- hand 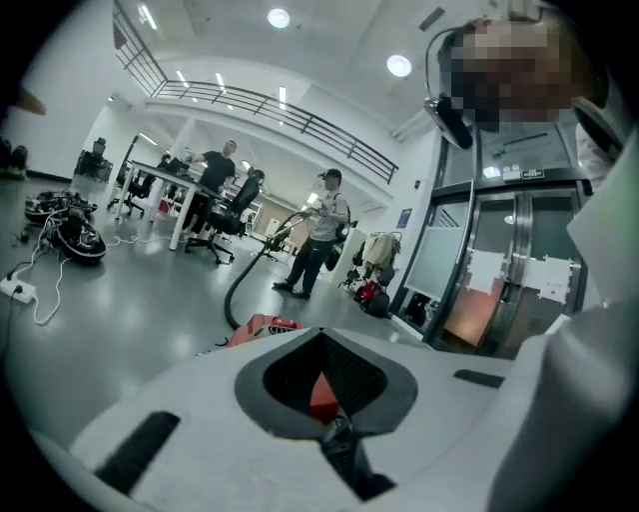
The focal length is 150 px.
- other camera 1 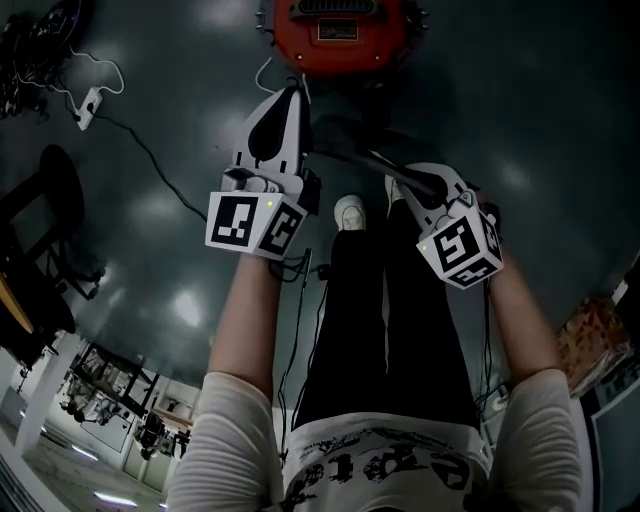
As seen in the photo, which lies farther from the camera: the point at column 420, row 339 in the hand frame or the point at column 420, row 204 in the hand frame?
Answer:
The point at column 420, row 204 in the hand frame.
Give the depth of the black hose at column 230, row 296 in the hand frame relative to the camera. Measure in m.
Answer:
Roughly 0.99 meters.
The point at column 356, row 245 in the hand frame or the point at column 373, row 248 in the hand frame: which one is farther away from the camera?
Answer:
The point at column 356, row 245 in the hand frame.
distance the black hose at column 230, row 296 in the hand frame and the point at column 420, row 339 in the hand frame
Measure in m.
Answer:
Roughly 2.59 meters.
